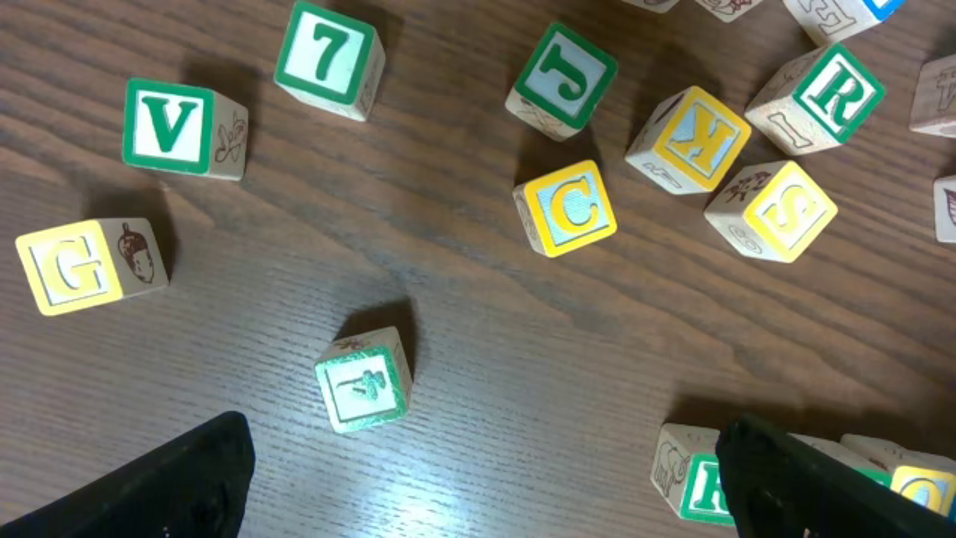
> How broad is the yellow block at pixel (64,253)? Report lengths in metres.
Around 0.030 metres.
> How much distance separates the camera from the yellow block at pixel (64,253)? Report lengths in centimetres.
Around 17.3 centimetres.
